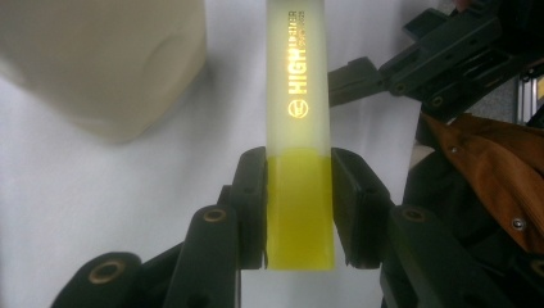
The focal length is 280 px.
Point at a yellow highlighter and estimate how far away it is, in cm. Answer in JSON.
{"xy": [299, 208], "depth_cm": 8.8}
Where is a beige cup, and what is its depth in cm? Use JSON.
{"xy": [104, 55], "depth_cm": 8.8}
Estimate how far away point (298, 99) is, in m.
0.094
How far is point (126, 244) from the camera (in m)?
0.137
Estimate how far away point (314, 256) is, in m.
0.085
